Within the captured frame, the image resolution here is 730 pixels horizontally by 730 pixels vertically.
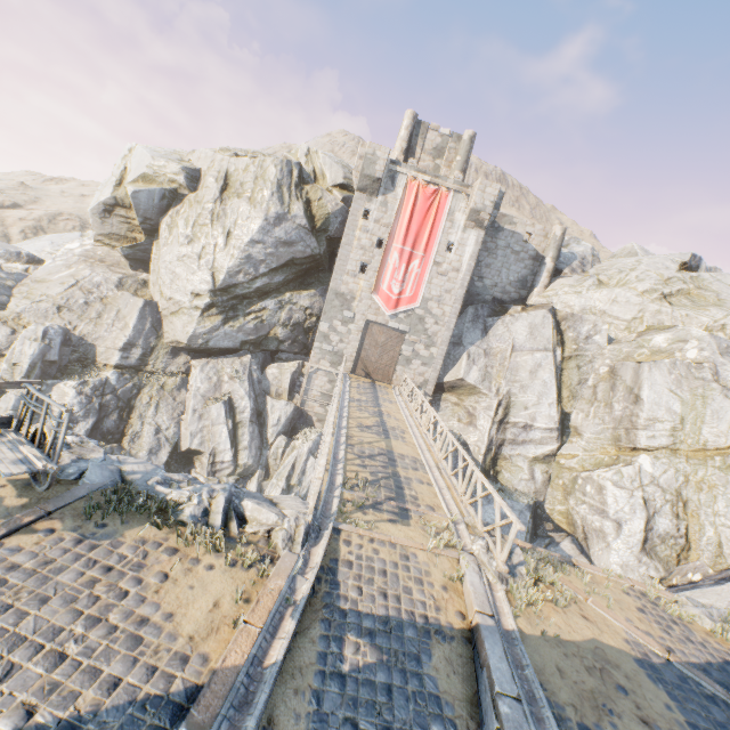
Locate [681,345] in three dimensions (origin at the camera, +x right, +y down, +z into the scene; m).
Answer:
(18.31, -1.15, 21.11)

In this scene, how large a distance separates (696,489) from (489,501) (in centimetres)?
968

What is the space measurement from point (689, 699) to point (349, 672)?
5848 millimetres

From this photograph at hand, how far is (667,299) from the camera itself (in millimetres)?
24062

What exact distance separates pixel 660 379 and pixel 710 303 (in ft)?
26.6

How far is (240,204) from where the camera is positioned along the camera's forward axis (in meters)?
24.8

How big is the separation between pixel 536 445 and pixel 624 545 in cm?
681

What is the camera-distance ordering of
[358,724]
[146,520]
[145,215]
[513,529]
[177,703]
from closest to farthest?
[177,703]
[358,724]
[146,520]
[513,529]
[145,215]

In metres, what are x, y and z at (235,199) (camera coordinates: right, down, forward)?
(-8.91, -11.42, 25.12)

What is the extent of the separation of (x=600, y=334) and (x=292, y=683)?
27070 millimetres

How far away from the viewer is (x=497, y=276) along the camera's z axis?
27938 millimetres

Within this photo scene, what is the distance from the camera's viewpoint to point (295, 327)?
26453mm

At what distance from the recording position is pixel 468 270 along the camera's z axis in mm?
24828

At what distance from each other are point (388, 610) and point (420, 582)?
1020 millimetres

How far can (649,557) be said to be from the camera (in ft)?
56.2

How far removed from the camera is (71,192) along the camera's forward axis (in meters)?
57.7

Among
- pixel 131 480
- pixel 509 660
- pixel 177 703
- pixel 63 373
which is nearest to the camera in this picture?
pixel 177 703

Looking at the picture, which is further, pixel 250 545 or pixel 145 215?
pixel 145 215

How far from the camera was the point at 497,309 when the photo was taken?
28000 mm

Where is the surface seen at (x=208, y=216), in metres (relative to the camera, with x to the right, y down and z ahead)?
(-10.73, -10.18, 24.97)

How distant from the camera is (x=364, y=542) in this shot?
7.76 meters

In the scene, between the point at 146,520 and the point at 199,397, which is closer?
the point at 146,520

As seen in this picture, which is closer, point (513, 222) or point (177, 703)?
point (177, 703)
